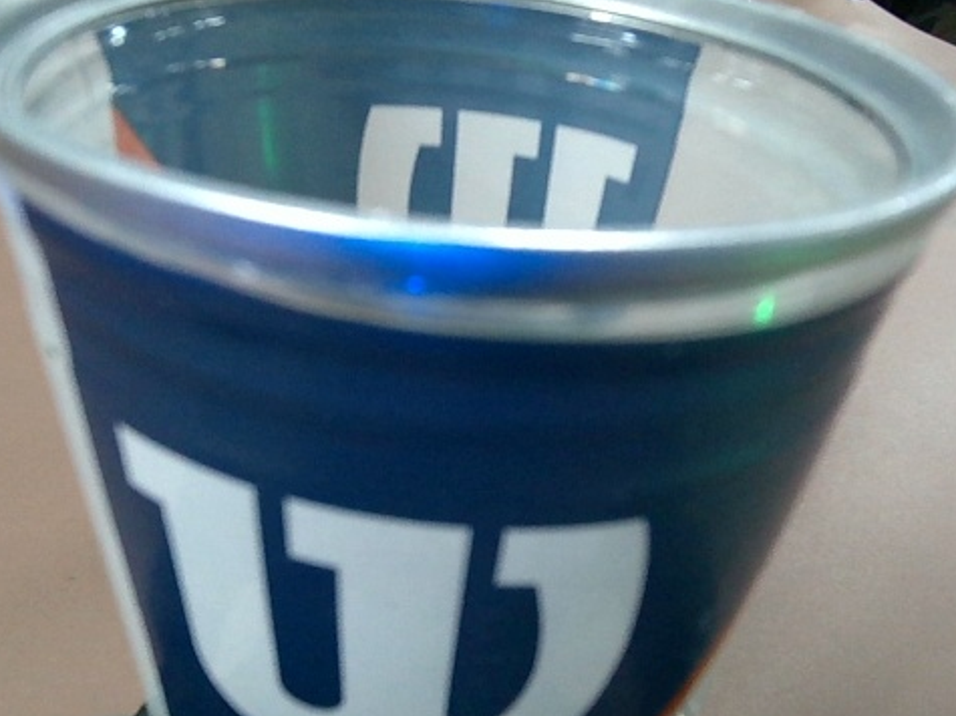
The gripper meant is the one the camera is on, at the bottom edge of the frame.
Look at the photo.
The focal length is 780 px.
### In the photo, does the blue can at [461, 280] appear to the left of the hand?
no

